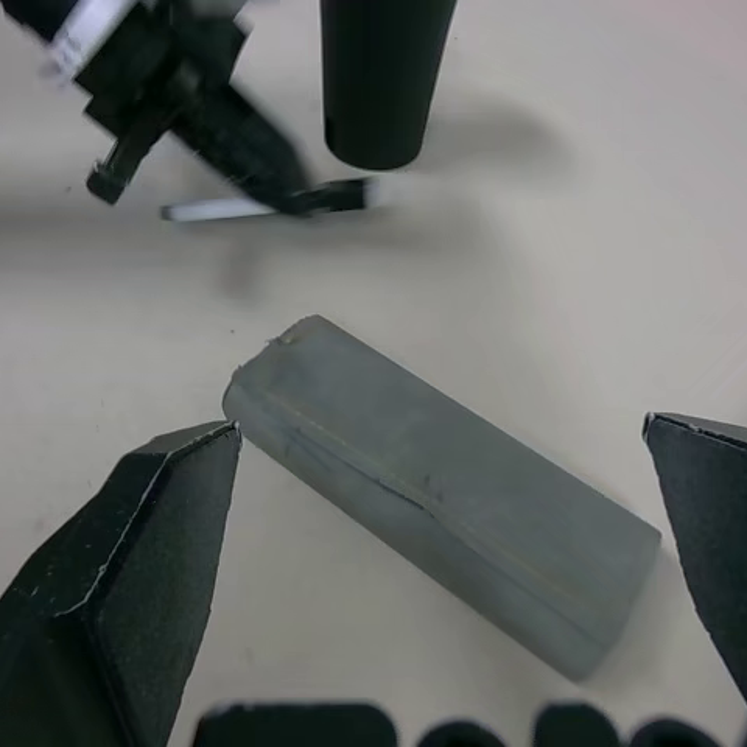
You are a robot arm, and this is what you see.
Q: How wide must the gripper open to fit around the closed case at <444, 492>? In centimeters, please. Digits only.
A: 5.6
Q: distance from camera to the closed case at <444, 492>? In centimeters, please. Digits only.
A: 20.8
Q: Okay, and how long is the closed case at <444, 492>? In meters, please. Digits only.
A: 0.157
